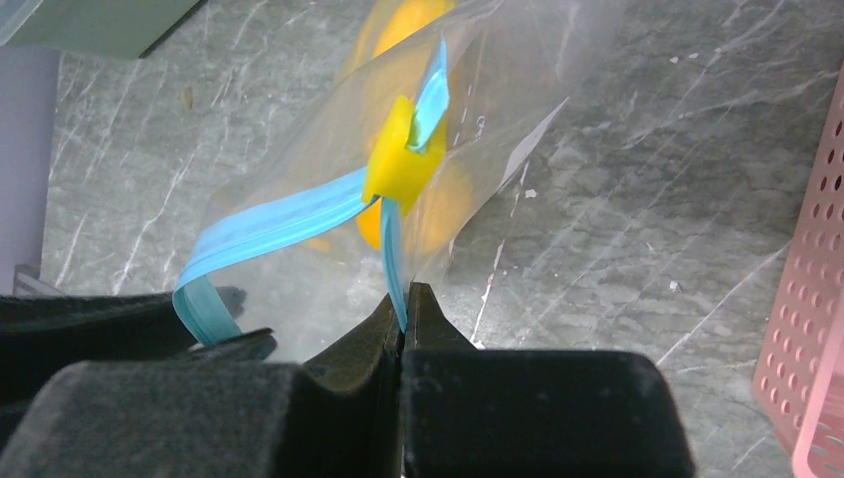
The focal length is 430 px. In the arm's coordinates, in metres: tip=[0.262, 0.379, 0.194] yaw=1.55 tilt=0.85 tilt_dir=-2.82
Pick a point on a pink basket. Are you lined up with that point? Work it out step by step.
Pink basket: at (798, 378)
Spot straight below the gripper: (513, 243)
Error right in the image ≈ 0.155 m
Error up in the image ≈ -0.059 m
Image right, in the arm's axes = (cos(yaw), sin(yaw)) = (cos(1.55), sin(1.55)) = (0.021, 1.000)
Image up, in the arm's axes = (-sin(yaw), cos(yaw)) = (-1.000, 0.021)
Move = error right * image right + error up * image up = 0.155 * (0.021, 1.000) + (-0.059) * (-1.000, 0.021) = (0.062, 0.154) m
New position = tip + move = (0.262, 0.379) + (0.062, 0.154) = (0.324, 0.533) m
Length of the move = sqrt(0.062^2 + 0.154^2) = 0.166 m
Lined up (within 0.02 m)? 0.166 >= 0.02, so no
